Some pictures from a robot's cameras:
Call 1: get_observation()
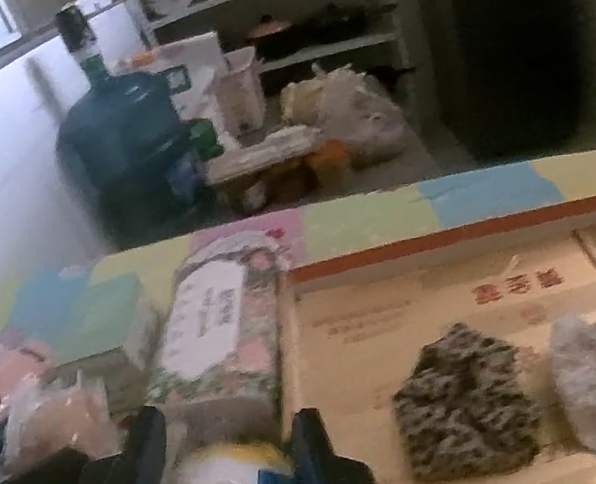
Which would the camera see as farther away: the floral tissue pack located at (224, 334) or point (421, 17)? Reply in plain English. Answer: Point (421, 17) is the farther one.
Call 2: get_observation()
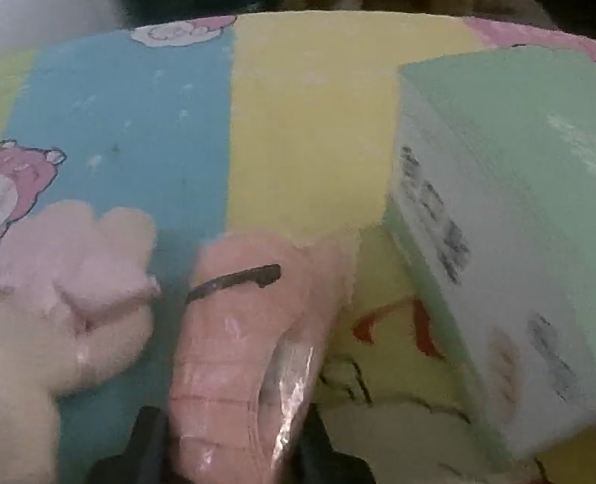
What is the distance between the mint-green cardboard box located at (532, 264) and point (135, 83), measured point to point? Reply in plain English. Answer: That's roughly 0.20 m.
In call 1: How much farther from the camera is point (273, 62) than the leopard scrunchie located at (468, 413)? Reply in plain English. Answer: Just about 1.62 m.
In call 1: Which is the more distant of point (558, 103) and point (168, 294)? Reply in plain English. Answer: It would be point (558, 103).
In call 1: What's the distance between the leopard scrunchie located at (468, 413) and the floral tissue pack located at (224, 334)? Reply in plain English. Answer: They're about 0.16 m apart.
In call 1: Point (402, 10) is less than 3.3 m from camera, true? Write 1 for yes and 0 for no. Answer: 1
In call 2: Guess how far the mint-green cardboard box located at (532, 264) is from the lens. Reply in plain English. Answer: 0.08 m or so.
